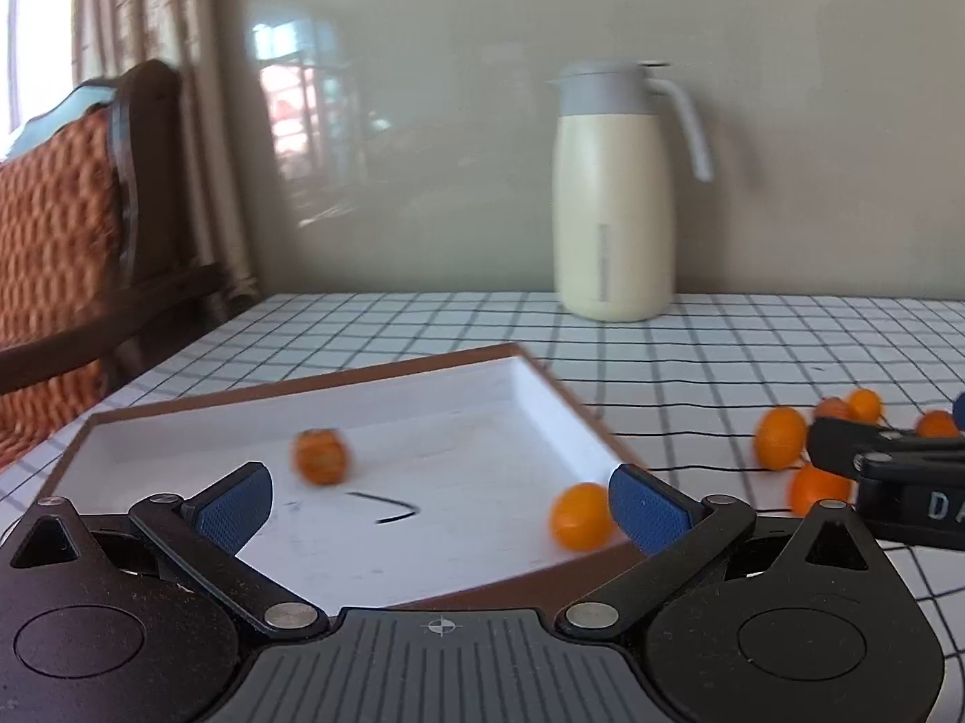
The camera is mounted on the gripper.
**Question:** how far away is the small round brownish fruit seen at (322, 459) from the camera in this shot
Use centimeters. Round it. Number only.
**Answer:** 30

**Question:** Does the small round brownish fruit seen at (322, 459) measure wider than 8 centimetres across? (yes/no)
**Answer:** No.

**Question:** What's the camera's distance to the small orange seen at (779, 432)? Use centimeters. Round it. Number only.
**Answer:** 26

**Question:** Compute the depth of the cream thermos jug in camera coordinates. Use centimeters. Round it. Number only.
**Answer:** 47

